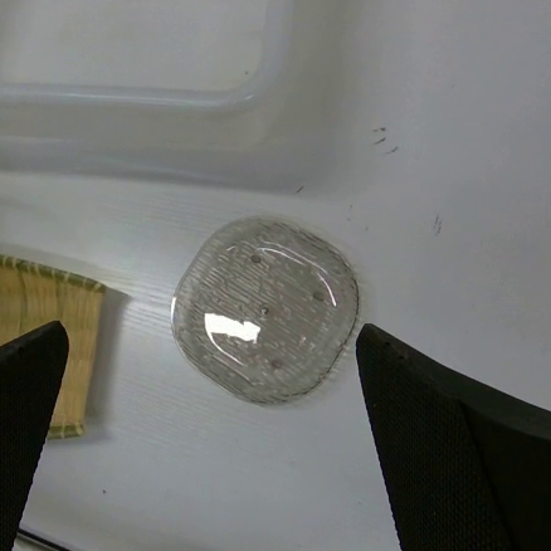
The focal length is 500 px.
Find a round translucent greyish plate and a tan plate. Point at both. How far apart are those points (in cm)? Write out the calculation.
Round translucent greyish plate: at (264, 307), depth ≈ 41.6 cm
Tan plate: at (5, 297), depth ≈ 45.0 cm
Gap across the image ≈ 23.5 cm
Depth gap = 45.0 - 41.6 = 3.4 cm
Straight-line distance = √(gap across the image² + depth gap²) = √(23.5² + 3.4²) = 23.7 cm
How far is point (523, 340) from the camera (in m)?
0.369
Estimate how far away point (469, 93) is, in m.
0.422
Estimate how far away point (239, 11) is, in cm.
48.4
